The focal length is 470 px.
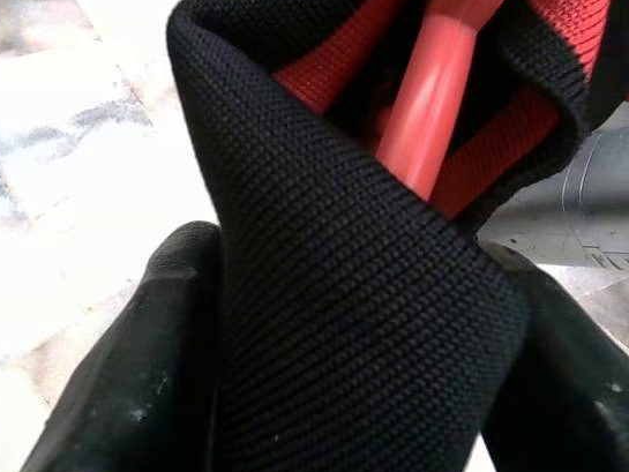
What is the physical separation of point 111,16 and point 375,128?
42.86 inches

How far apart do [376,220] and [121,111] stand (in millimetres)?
959

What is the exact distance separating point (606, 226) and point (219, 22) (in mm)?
278

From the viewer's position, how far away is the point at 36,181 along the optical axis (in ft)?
2.72

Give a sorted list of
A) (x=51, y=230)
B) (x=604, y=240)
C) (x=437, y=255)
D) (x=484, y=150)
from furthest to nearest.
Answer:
(x=51, y=230) > (x=604, y=240) > (x=484, y=150) > (x=437, y=255)

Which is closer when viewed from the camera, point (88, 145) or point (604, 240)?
point (604, 240)

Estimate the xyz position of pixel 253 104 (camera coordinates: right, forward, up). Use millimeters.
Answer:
(-8, 58, 16)

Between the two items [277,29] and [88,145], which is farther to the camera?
[88,145]

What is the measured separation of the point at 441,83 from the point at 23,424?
847 millimetres

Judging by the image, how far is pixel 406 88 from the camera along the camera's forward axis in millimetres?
72

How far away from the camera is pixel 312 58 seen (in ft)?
0.22

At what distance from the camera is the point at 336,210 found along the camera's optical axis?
5.3cm

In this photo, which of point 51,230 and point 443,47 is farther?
point 51,230

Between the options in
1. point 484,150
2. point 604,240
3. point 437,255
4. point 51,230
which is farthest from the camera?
point 51,230

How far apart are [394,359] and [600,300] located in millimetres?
1189

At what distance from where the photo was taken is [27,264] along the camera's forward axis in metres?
0.78

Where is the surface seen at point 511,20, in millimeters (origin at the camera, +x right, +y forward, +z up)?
(30, 72, 33)

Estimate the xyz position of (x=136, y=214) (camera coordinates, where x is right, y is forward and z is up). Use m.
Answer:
(-0.324, 0.836, 0.040)

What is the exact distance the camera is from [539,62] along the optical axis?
0.07 m

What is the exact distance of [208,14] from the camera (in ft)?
0.20

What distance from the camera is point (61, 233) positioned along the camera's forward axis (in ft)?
2.64

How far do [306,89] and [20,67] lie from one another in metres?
1.06

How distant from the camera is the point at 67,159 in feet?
2.79
